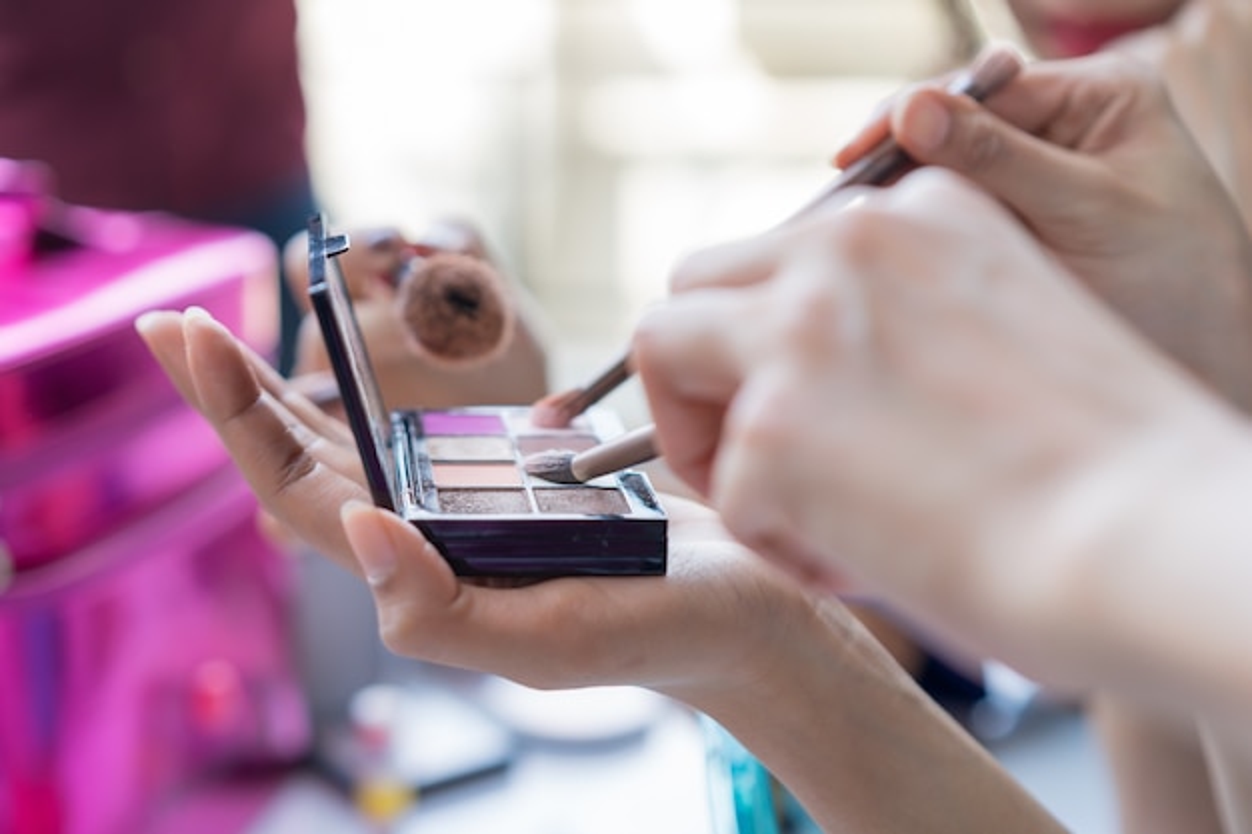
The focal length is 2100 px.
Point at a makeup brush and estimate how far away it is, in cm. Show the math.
Pixel: (847, 179)
Edges: (535, 423), (1015, 51)
Apparent size = sqrt((1015 - 535)^2 + (423 - 51)^2) = 607 px
Real size ≈ 15.5 cm
Depth = focal length * real size / apparent size = 2100 * 15.5 / 607 = 53.6 cm
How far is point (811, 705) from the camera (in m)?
0.517
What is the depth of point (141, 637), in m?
0.645
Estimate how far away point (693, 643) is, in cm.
48.6
